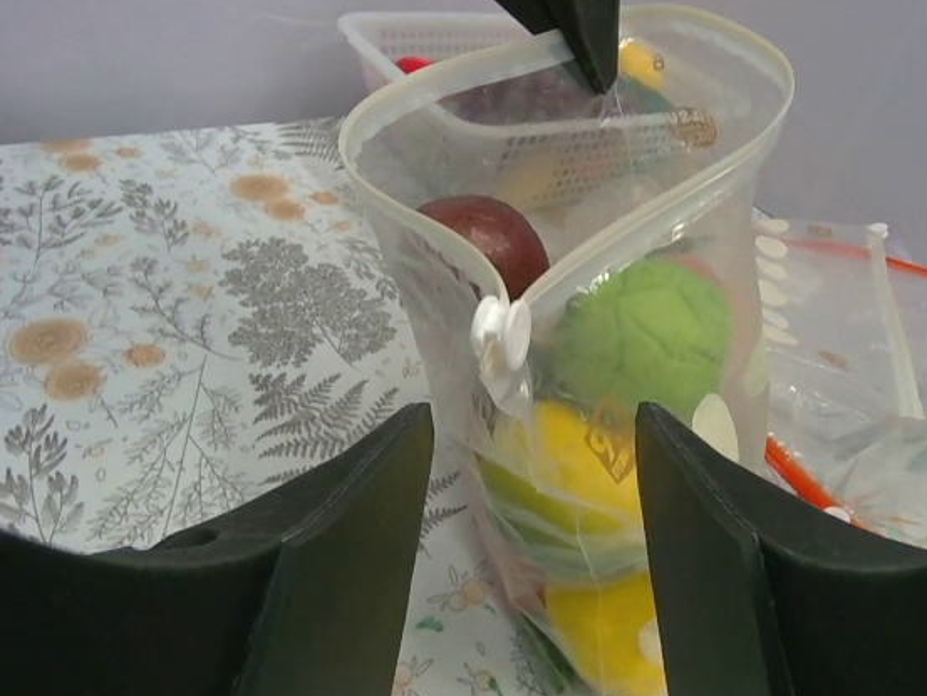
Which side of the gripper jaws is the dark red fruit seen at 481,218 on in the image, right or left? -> left
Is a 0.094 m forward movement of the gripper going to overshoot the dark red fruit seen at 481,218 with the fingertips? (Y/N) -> N
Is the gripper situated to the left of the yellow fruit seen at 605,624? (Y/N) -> Y
